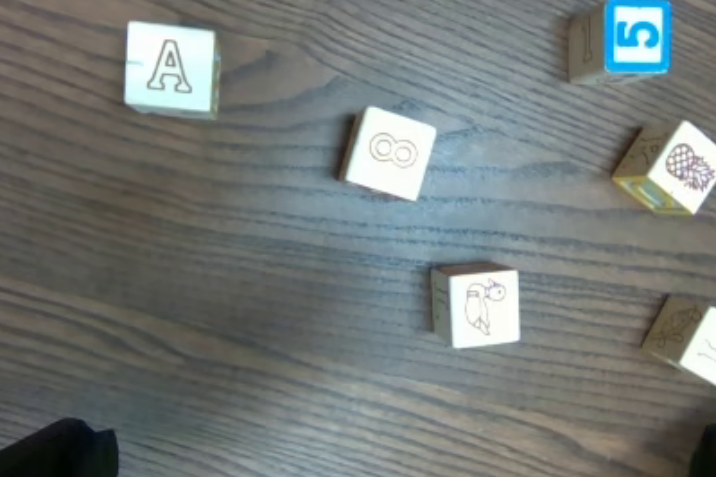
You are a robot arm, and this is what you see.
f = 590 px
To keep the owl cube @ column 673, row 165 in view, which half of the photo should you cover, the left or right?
Left.
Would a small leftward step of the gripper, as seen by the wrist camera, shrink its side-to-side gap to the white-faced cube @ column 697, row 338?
No.
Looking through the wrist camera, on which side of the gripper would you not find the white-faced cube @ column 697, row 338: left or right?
Left.
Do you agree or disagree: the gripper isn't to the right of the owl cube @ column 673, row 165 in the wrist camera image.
Agree.
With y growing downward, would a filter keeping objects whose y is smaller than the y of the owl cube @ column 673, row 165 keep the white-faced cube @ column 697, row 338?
No.
